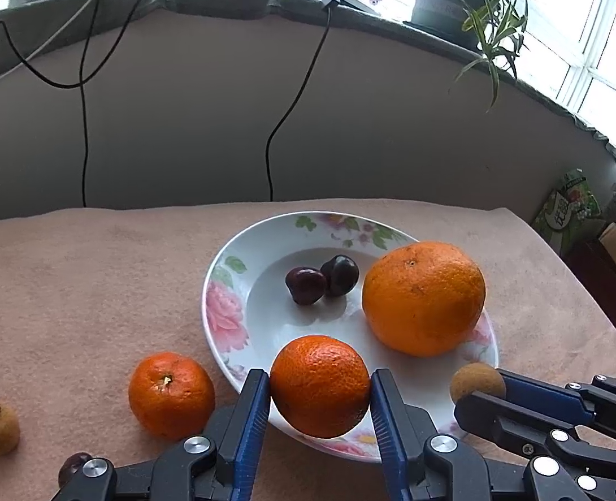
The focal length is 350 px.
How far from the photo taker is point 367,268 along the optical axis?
0.816 ft

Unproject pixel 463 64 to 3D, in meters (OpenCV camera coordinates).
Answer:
(0.226, -0.285, 0.430)

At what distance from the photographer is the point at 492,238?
0.366 m

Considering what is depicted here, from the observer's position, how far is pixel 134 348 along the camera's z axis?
17.4cm

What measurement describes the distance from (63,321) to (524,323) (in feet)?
1.169

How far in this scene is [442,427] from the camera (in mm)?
147

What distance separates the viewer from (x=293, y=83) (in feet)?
1.246

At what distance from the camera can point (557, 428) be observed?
96 mm

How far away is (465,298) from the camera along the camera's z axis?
169mm

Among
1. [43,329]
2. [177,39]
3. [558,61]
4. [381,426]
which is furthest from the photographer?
[558,61]

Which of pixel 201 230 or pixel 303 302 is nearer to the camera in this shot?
pixel 303 302

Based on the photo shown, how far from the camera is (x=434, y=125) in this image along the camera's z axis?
483mm

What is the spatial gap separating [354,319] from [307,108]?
0.948 feet

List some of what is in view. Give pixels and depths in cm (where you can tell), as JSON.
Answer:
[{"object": "tangerine", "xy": [320, 386], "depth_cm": 10.4}, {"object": "flowered plate", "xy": [237, 321], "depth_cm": 17.9}, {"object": "cherry", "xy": [74, 468]}]

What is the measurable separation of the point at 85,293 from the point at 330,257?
17.2 cm

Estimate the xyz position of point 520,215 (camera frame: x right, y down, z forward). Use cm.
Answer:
(50.4, -9.7, 71.9)

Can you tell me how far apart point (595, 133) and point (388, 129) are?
60.9cm

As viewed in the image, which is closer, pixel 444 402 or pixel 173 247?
pixel 444 402
